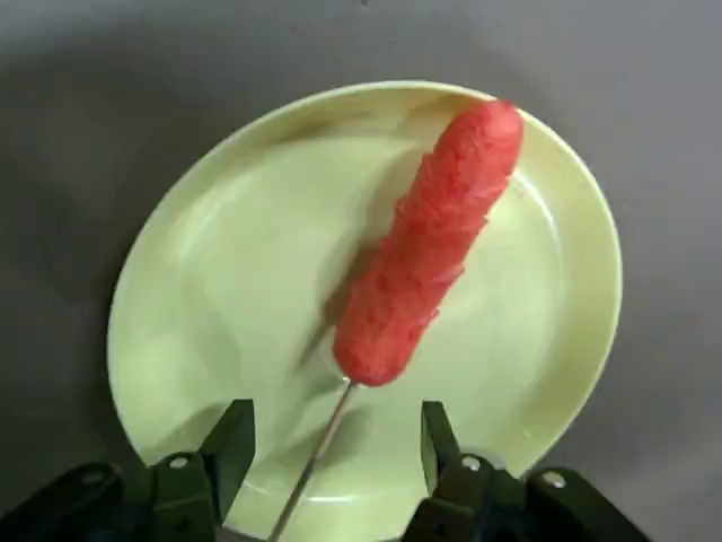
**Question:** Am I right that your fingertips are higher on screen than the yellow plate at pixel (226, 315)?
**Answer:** No.

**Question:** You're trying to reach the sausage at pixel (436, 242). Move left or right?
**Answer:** Looks like right.

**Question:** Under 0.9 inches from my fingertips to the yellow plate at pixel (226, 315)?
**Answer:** no

